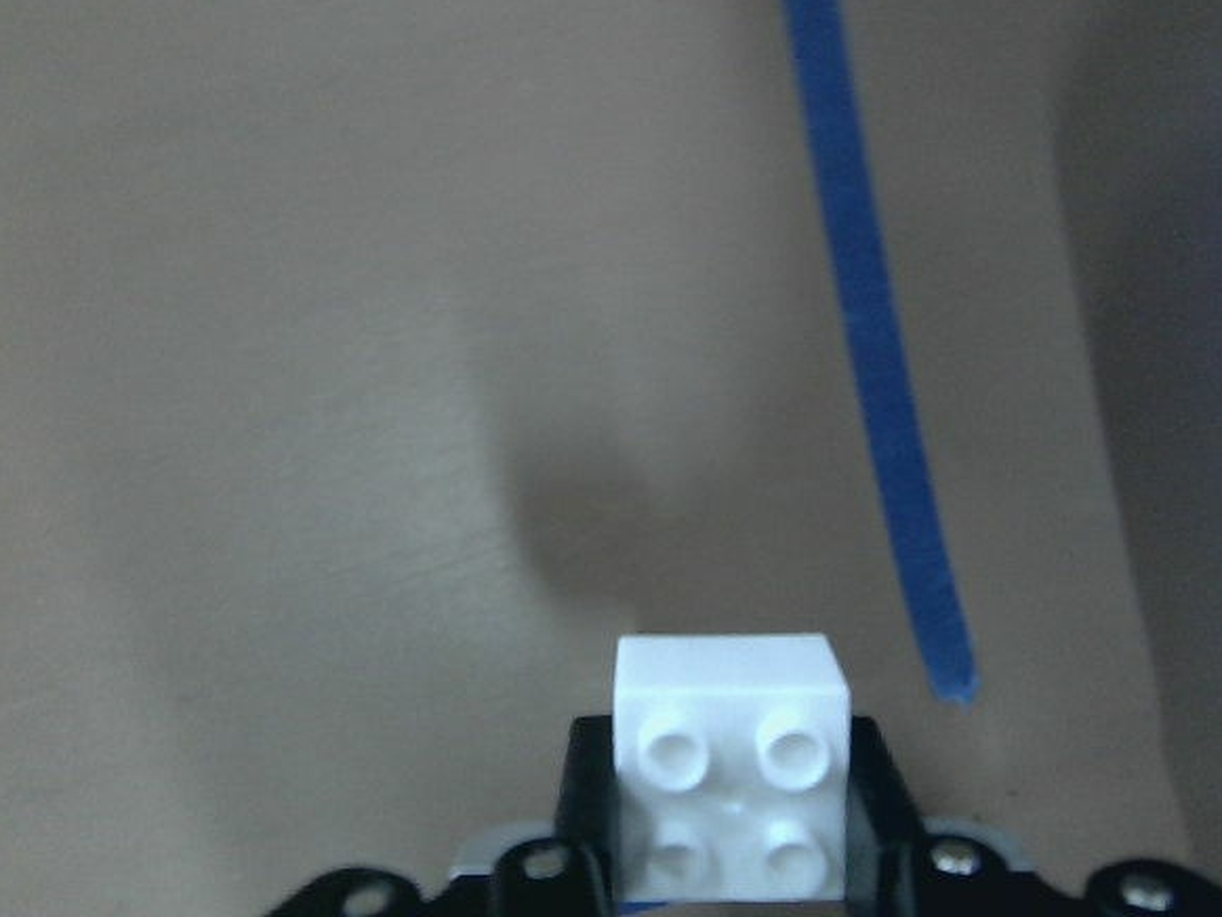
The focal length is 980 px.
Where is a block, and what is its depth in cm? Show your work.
Pixel: (728, 722)
Endpoints: (617, 768), (846, 768)
Size in the image = 846 - 617 = 229 px
Actual size ≈ 3.3 cm
Distance from the camera = focal length · actual size / size in the image = 980 · 3.3 / 229 = 14.1 cm
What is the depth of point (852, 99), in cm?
18.7
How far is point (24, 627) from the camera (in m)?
0.206
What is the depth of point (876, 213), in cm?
18.9
